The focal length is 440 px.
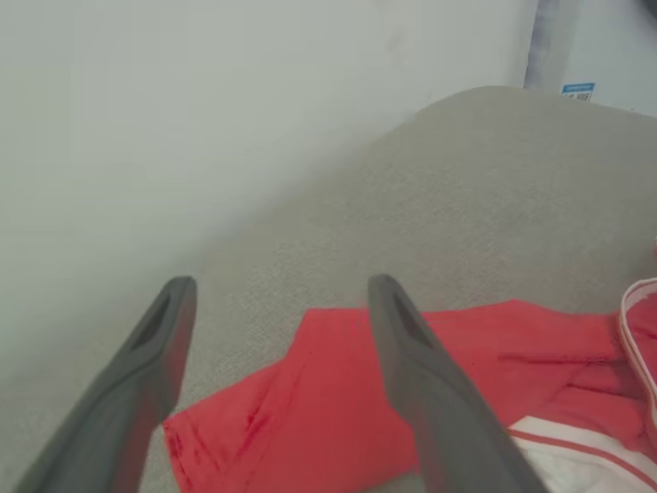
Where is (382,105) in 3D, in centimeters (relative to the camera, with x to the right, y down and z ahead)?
(9.7, -25.7, 80.2)

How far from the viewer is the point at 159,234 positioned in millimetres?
588

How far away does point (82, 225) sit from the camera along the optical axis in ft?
1.656

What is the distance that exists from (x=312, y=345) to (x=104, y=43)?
39.5 cm

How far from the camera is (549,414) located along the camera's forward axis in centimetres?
23.8

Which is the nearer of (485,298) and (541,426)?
(541,426)

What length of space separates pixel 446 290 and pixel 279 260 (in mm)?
150

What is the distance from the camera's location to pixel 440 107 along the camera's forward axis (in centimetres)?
63.5

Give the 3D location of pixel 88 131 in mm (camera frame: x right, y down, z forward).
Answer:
(-270, -129, 468)

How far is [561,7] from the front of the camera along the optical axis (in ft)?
3.512

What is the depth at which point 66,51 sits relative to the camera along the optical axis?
0.421 meters

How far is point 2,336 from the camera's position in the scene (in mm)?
488

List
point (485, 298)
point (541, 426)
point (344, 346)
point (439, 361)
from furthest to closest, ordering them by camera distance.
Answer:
point (485, 298) > point (344, 346) > point (541, 426) > point (439, 361)

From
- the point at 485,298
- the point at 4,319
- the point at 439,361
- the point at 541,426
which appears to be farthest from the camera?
the point at 4,319

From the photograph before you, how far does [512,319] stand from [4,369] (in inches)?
22.96

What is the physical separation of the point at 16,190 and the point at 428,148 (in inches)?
18.46

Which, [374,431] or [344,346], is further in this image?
[344,346]

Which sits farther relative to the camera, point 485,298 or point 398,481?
point 485,298

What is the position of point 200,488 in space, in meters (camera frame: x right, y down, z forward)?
(-0.073, 0.138, 0.235)

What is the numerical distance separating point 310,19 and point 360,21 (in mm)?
106

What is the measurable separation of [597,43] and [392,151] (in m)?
0.967

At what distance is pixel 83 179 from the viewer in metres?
0.484

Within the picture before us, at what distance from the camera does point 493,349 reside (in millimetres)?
248
